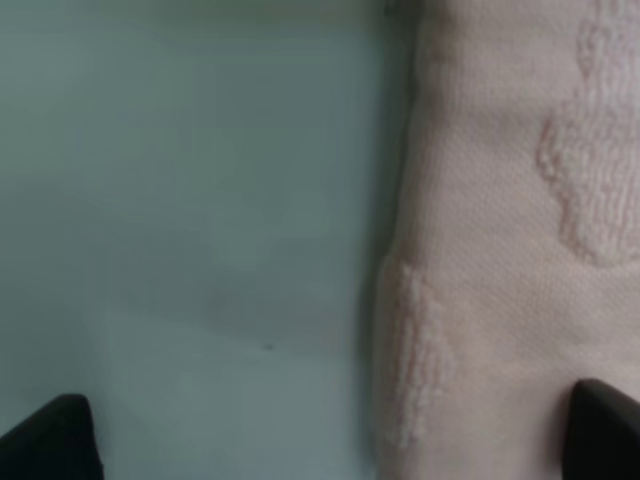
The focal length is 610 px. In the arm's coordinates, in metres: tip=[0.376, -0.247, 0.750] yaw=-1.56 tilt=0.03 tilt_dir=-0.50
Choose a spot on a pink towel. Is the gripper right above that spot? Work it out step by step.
Pink towel: at (510, 251)
Where the gripper would land: (331, 367)
Gap right in the picture ≈ 0.032 m
Gap up in the picture ≈ 0.029 m
Picture right, in the arm's axes = (cos(yaw), sin(yaw)) = (cos(-1.56), sin(-1.56)) = (0.011, -1.000)
Picture up, in the arm's axes = (-sin(yaw), cos(yaw)) = (1.000, 0.011)
Move = gap right × picture right + gap up × picture up = 0.032 × (0.011, -1.000) + 0.029 × (1.000, 0.011) = (0.029, -0.032) m
Goal = tip + move = (0.376, -0.247) + (0.029, -0.032) = (0.405, -0.279) m
Distance to move = √(0.029² + (-0.032)²) = 0.043 m
Lined up (within 0.02 m)? 0.043 ≥ 0.02, so no
